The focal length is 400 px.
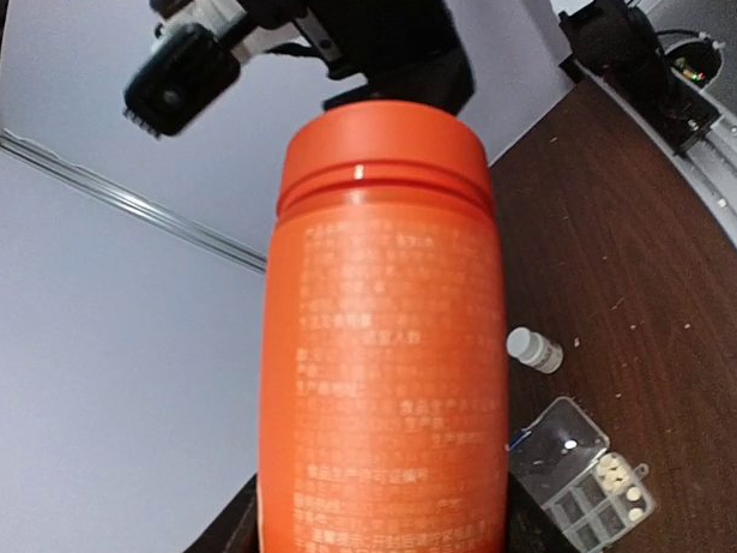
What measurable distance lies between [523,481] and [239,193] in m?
0.72

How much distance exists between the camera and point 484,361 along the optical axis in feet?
0.22

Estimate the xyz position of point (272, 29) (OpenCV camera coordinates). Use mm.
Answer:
(-39, -99, 139)

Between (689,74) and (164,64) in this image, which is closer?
(164,64)

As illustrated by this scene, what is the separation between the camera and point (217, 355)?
2.433 feet

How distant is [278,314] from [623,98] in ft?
1.78

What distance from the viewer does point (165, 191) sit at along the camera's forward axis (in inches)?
31.17

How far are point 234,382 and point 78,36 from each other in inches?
28.76

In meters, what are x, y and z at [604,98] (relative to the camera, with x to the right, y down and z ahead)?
(0.319, -0.244, 0.449)

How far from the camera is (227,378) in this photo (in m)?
0.73

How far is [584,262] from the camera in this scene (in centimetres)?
39.8

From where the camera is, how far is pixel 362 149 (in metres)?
0.07

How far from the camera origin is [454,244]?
0.07 m

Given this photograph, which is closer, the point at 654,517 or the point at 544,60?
the point at 654,517

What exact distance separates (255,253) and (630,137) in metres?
0.78

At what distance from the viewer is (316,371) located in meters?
0.06

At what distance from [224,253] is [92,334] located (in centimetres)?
35.5

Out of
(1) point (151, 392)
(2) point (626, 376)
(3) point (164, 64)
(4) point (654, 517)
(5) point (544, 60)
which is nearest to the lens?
(3) point (164, 64)

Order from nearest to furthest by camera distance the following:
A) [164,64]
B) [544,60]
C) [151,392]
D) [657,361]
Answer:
[164,64]
[657,361]
[544,60]
[151,392]

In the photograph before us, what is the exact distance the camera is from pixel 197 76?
154 millimetres

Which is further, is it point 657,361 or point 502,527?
point 657,361

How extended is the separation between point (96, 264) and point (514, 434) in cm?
79.3

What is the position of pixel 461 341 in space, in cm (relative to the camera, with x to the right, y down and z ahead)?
(1.5, 1.1, 6.5)
